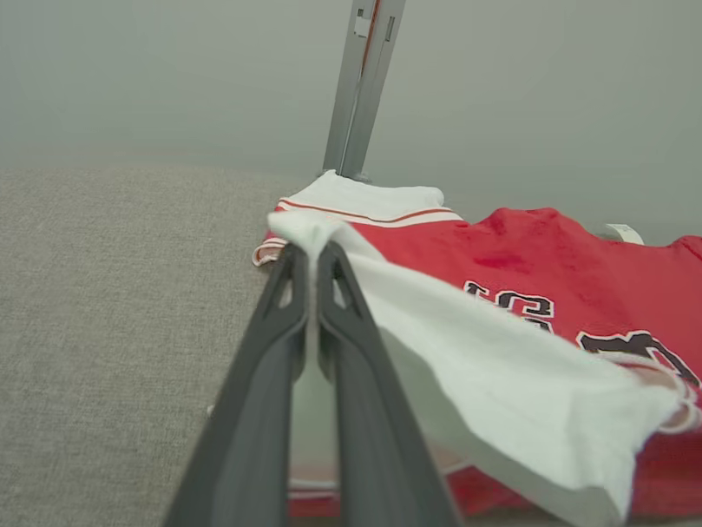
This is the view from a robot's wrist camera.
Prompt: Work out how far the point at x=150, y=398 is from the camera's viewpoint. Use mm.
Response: 198 mm

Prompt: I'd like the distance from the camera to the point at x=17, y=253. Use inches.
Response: 10 in

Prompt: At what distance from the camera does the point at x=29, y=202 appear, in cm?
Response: 30 cm

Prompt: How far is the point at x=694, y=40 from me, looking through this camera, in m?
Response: 0.70 m

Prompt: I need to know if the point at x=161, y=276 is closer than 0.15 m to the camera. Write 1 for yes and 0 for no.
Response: 0

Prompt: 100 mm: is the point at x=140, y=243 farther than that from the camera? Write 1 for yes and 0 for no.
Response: 1

